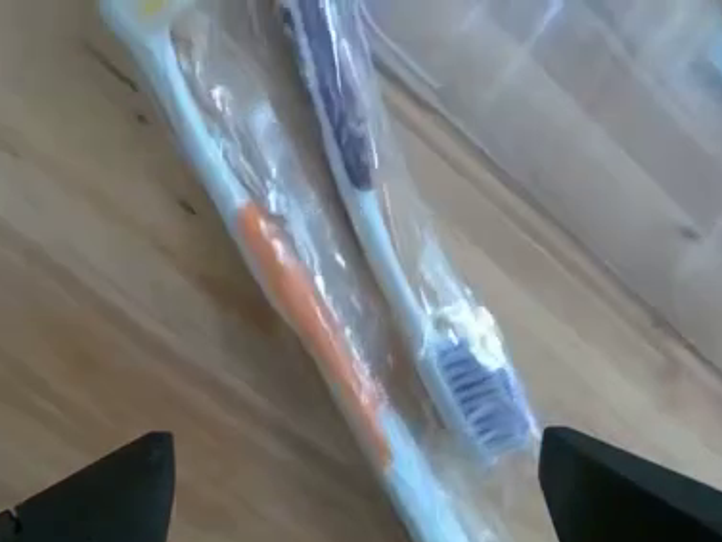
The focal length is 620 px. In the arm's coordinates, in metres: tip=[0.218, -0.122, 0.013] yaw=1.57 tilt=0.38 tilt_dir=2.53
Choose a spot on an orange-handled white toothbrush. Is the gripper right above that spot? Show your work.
Orange-handled white toothbrush: pixel (339, 355)
Where the gripper would land: (330, 421)
Offset right in the image ~ 0.001 m
Offset up in the image ~ 0.015 m
Image right, in the arm's axes = (cos(yaw), sin(yaw)) = (cos(1.57), sin(1.57)) = (0.001, 1.000)
Image up, in the arm's axes = (-sin(yaw), cos(yaw)) = (-1.000, 0.001)
Move = offset right * image right + offset up * image up = 0.001 * (0.001, 1.000) + 0.015 * (-1.000, 0.001) = (-0.015, 0.001) m
New position = tip + move = (0.218, -0.122) + (-0.015, 0.001) = (0.203, -0.121) m
Length of the move = sqrt((-0.015)**2 + 0.001**2) = 0.015 m
Lined up (within 0.02 m)? 0.015 < 0.02, so yes
